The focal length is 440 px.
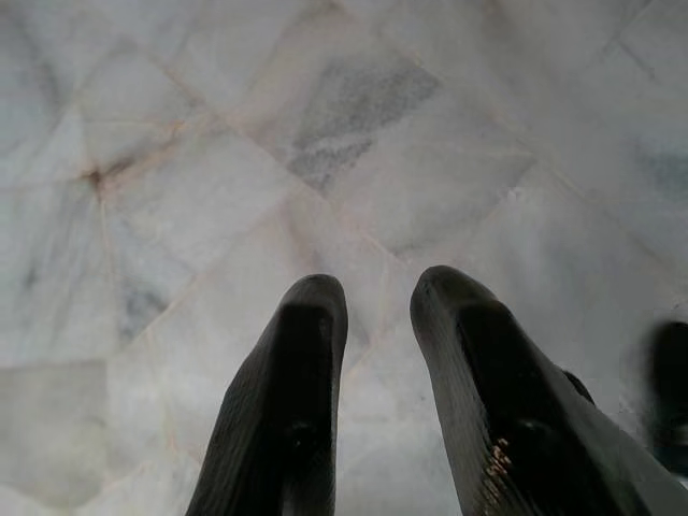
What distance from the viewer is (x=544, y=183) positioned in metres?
0.640

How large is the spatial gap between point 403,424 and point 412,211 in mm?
324

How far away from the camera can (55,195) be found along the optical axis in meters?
0.805

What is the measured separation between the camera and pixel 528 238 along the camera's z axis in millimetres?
640

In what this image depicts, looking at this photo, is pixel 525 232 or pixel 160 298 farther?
pixel 160 298

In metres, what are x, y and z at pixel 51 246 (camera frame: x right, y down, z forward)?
(-0.546, -0.024, 0.800)

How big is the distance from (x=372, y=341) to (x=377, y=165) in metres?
0.274

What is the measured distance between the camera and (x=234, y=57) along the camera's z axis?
2.474 ft

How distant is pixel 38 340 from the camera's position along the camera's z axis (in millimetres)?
801

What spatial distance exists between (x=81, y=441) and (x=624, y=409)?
890 mm

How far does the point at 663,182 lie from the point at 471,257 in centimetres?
28.7

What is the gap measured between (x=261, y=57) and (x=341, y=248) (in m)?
0.357

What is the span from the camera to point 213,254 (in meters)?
0.727

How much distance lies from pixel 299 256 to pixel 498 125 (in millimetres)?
365

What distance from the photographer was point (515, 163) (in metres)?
0.647

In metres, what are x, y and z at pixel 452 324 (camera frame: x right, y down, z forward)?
(0.017, 0.011, 0.073)

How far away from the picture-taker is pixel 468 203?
0.657 metres

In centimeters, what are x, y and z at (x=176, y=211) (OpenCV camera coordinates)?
(-29.2, -8.3, 74.6)

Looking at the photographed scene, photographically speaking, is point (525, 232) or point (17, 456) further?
point (17, 456)

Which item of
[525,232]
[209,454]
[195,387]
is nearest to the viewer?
[209,454]

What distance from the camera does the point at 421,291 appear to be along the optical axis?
0.096 m

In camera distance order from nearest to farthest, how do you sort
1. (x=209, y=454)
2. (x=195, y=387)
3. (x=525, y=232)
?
1. (x=209, y=454)
2. (x=525, y=232)
3. (x=195, y=387)

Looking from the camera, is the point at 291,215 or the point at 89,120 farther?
the point at 89,120
